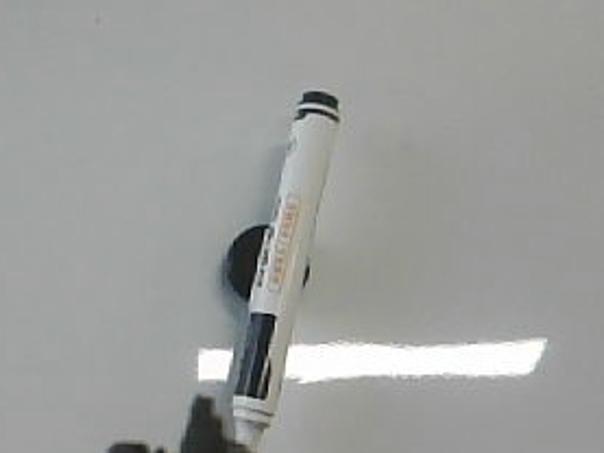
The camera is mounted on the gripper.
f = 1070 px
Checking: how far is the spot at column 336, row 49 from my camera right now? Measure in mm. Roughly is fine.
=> approximately 403 mm
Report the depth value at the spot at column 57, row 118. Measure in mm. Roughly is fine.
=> approximately 380 mm
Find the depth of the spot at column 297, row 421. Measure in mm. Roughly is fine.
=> approximately 370 mm
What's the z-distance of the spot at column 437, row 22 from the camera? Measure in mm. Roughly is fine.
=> approximately 411 mm
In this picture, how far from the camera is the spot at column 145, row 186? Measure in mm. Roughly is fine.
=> approximately 379 mm
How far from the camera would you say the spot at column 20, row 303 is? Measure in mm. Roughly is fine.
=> approximately 363 mm
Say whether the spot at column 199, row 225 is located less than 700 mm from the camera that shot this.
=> yes
